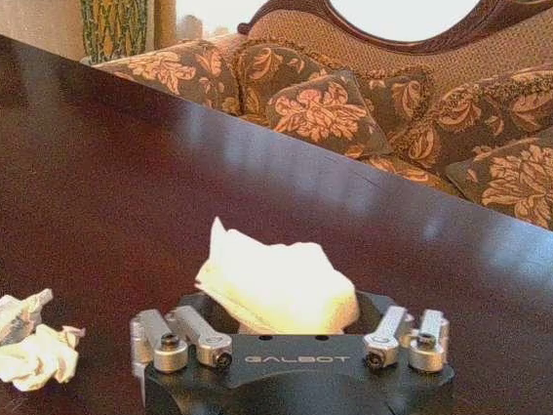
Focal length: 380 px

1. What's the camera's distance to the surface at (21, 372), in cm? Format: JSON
{"result_cm": 14.8}
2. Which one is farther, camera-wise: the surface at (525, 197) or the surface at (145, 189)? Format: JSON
{"result": "surface at (525, 197)"}
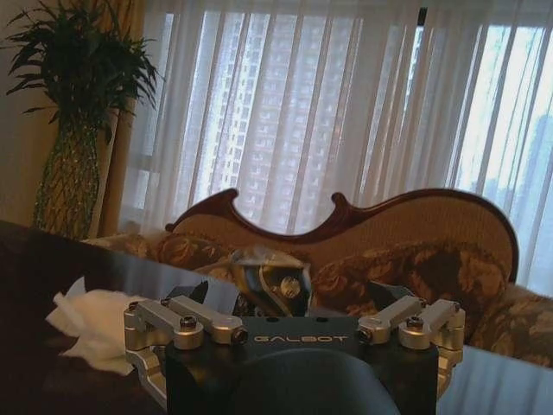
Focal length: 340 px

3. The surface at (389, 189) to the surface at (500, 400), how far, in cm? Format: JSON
{"result_cm": 193.0}
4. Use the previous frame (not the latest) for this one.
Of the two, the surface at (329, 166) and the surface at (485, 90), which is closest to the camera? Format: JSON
{"result": "surface at (329, 166)"}
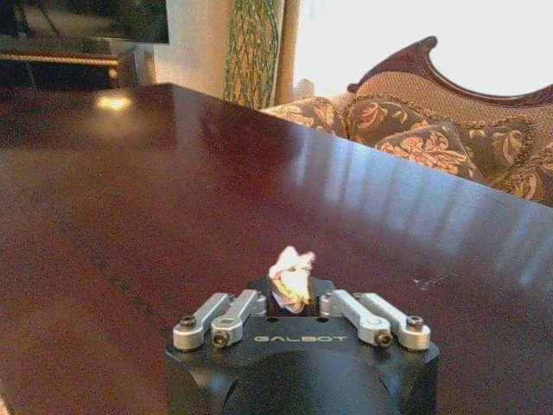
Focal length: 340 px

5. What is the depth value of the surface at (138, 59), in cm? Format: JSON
{"result_cm": 235.2}
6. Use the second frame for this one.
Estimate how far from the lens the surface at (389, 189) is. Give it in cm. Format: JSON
{"result_cm": 212.7}
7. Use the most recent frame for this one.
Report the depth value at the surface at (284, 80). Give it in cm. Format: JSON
{"result_cm": 254.7}
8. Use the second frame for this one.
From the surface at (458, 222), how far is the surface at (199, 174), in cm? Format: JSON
{"result_cm": 168.2}
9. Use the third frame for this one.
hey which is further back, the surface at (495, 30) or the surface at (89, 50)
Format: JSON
{"result": "surface at (89, 50)"}
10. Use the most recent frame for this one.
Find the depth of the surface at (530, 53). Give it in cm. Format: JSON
{"result_cm": 126.5}
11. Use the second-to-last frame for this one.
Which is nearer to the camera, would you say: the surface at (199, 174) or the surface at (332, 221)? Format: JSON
{"result": "surface at (332, 221)"}
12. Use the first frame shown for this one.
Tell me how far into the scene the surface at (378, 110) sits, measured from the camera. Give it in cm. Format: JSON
{"result_cm": 126.8}
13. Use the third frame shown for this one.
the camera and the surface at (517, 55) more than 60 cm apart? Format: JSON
{"result": true}
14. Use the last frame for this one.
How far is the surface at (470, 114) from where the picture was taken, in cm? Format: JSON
{"result_cm": 132.9}
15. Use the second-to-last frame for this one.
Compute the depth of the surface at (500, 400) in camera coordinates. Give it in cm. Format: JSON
{"result_cm": 29.7}
